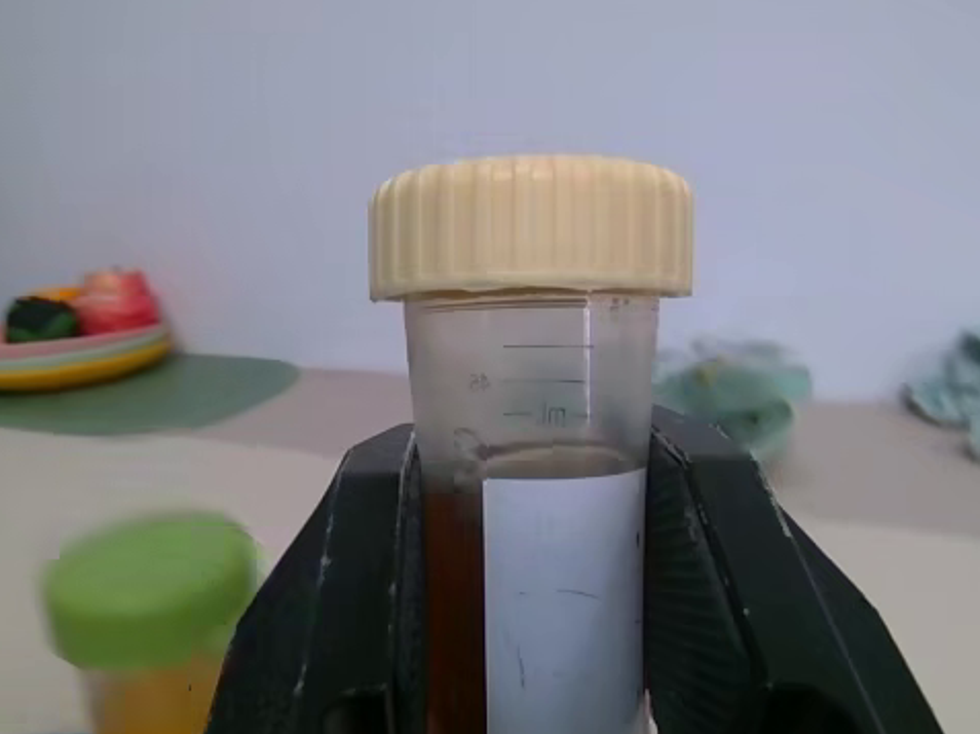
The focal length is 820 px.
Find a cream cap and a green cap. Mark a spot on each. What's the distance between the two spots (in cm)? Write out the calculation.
Cream cap: pixel (516, 221), depth: about 7.2 cm
Green cap: pixel (151, 591), depth: about 12.9 cm
Difference across the image: about 7.1 cm
Depth difference = 12.9 - 7.2 = 5.7 cm
Straight-line distance = sqrt(difference across the image^2 + depth difference^2) = sqrt(7.1^2 + 5.7^2) = 9.1 cm
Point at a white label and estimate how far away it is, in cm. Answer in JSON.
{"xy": [566, 708], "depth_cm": 7.8}
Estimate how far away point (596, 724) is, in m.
0.079
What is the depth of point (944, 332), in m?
0.529
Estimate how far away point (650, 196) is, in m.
0.076
